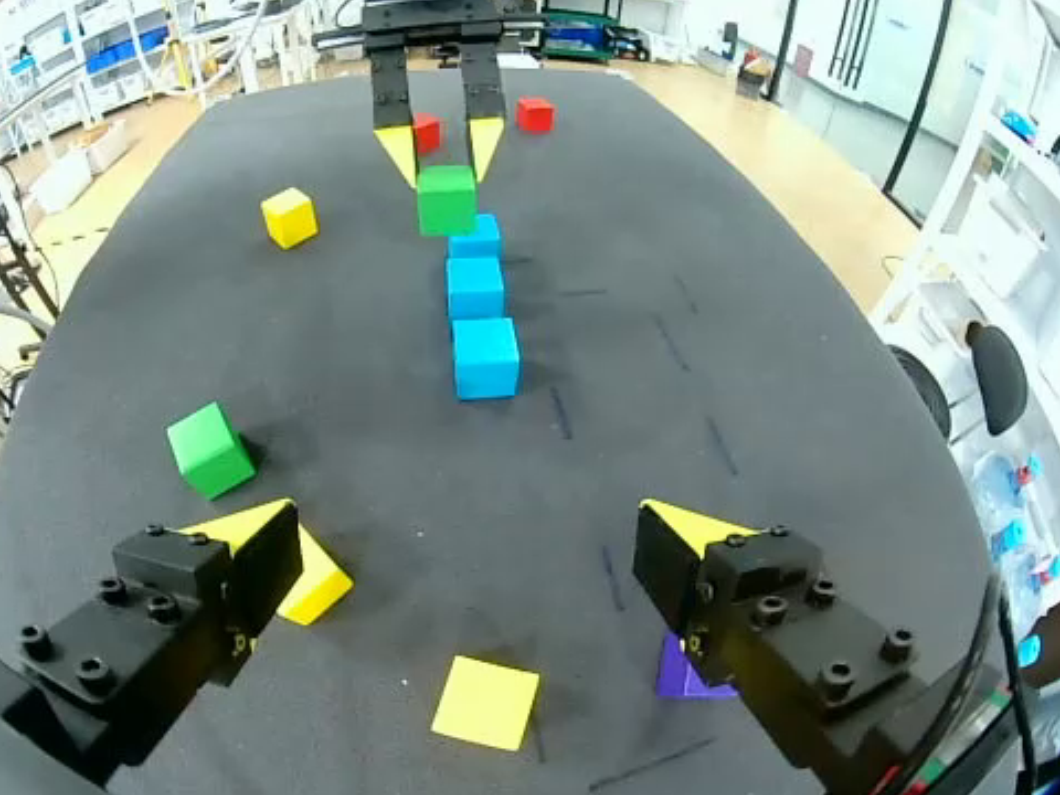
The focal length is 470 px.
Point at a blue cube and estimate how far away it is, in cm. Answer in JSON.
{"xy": [486, 347], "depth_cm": 22.6}
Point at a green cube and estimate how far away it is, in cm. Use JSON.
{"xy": [213, 460], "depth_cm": 18.0}
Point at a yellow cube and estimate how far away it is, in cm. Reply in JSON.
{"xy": [486, 701], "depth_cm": 12.0}
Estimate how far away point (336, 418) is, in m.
0.229
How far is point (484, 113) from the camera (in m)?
0.234
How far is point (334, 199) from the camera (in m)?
0.367
